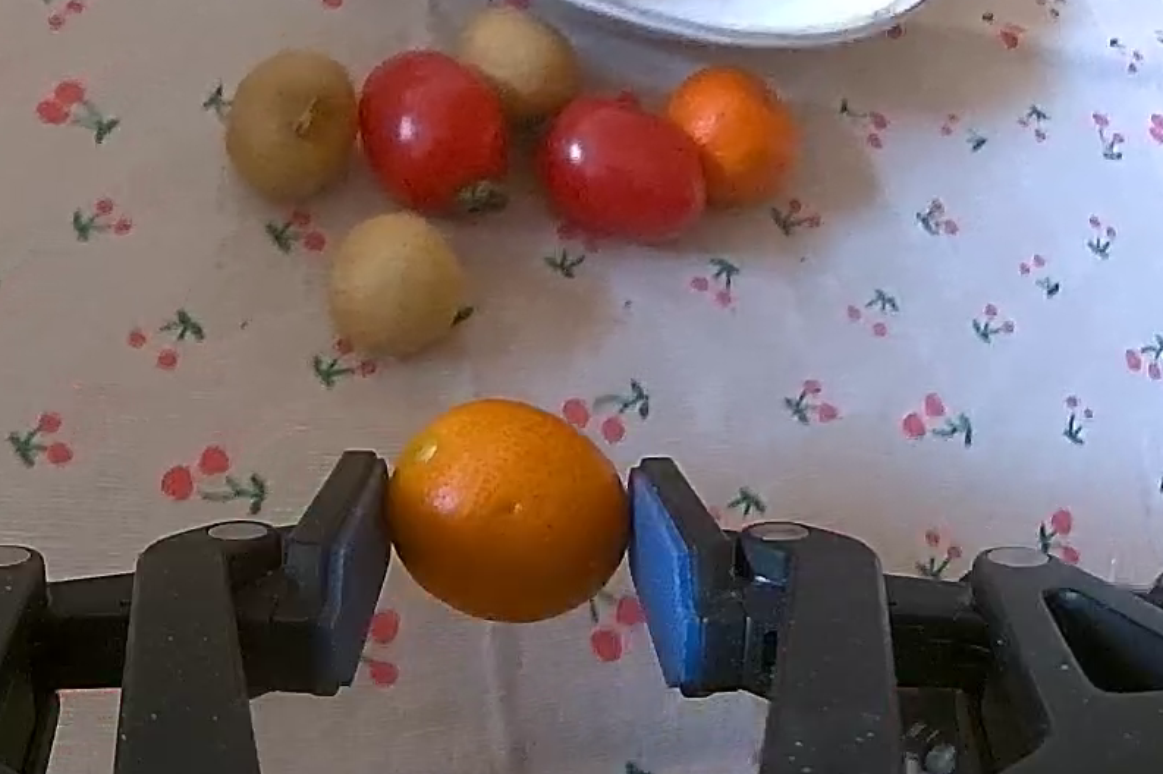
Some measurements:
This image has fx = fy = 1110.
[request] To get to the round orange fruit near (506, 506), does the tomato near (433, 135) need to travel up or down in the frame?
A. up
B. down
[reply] B
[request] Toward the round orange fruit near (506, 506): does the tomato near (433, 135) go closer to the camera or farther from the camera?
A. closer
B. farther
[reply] A
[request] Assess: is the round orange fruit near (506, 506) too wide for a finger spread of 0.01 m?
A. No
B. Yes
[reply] B
